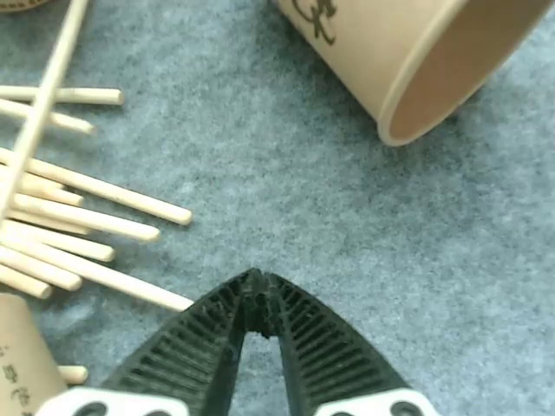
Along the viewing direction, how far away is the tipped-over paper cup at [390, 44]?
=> Approx. 8.7 cm
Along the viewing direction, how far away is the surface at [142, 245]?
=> Approx. 14.6 cm
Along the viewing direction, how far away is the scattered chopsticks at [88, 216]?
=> Approx. 14.2 cm
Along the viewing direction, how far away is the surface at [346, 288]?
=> Approx. 13.6 cm
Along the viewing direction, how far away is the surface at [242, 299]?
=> Approx. 10.9 cm
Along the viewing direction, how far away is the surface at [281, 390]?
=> Approx. 13.2 cm
